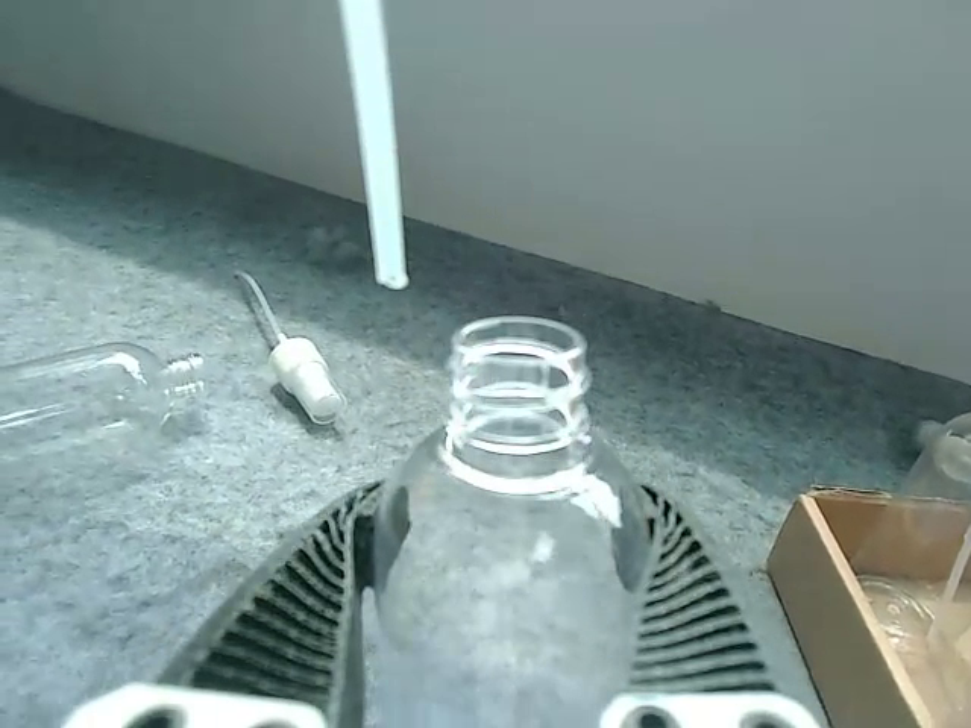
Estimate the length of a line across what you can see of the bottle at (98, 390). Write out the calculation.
Actual span ≈ 4.6 cm
Edge pixels: (94, 346), (105, 456)
Span in the image = sqrt((105 - 94)^2 + (456 - 346)^2) = 111 px
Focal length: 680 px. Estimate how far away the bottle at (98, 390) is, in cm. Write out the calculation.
Depth = focal length * actual span / span in the image = 680 * 4.6 / 111 = 28.2 cm
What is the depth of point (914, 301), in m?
0.423
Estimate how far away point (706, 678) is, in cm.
8.4
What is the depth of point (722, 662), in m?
0.084
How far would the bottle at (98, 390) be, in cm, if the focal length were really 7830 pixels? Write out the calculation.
Depth = focal length * actual span / span in the image = 7830 * 4.6 / 111 = 324.5 cm
